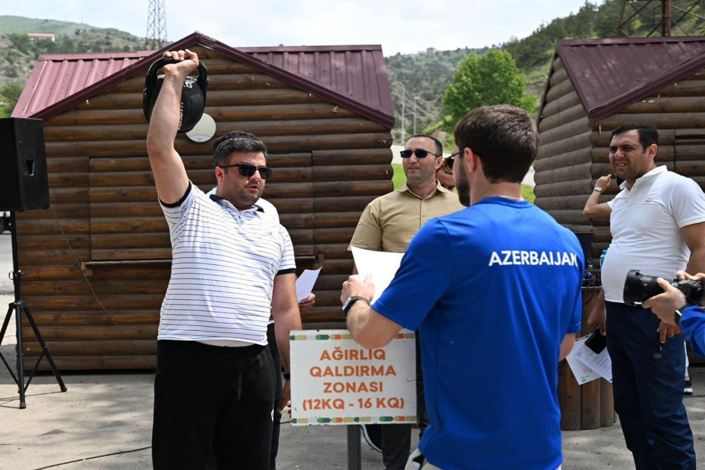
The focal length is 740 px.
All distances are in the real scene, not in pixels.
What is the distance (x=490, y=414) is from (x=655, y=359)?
2619 millimetres

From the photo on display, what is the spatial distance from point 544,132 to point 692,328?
7975 mm

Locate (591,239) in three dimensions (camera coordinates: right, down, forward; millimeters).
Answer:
(2447, 51, 7582)

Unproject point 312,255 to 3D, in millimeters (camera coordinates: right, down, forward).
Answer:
(-446, 234, 8320)

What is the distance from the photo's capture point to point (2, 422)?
6.48m

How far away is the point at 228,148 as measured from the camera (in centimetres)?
354

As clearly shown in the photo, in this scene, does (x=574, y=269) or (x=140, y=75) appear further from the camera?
(x=140, y=75)

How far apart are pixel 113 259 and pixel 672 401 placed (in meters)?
6.04

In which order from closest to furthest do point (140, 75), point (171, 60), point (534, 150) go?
1. point (534, 150)
2. point (171, 60)
3. point (140, 75)

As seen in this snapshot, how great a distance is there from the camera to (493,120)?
7.19 feet

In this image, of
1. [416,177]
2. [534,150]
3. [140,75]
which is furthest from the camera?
[140,75]

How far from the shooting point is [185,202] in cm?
322

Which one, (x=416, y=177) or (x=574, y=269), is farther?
(x=416, y=177)

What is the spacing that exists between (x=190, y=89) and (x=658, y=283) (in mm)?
2140

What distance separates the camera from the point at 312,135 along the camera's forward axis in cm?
840

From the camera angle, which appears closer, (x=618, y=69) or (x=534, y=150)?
(x=534, y=150)

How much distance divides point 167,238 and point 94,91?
1.83 metres

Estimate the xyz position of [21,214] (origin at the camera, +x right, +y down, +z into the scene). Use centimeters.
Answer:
(-370, -23, 827)

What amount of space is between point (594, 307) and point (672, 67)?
4.28 meters

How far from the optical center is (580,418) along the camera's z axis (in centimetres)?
609

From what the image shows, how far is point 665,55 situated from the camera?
910 centimetres

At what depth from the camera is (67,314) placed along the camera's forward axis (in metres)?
8.28

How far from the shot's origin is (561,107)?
966cm
